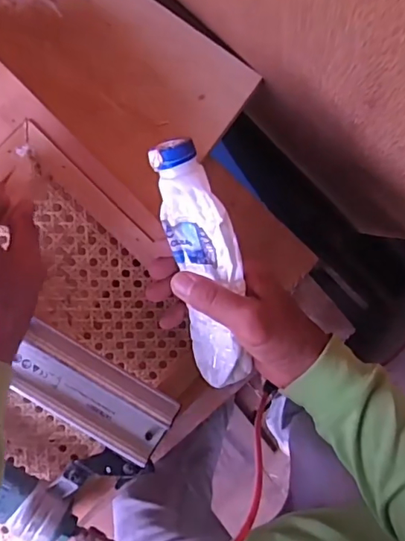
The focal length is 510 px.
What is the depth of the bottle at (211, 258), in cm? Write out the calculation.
Opposite edges: (176, 138), (237, 382)
True size ≈ 19.2 cm
Size in pixels = √((237 - 176)² + (382 - 138)²) = 252 px
Depth = focal length × true size / size in pixels = 510 × 19.2 / 252 = 38.9 cm
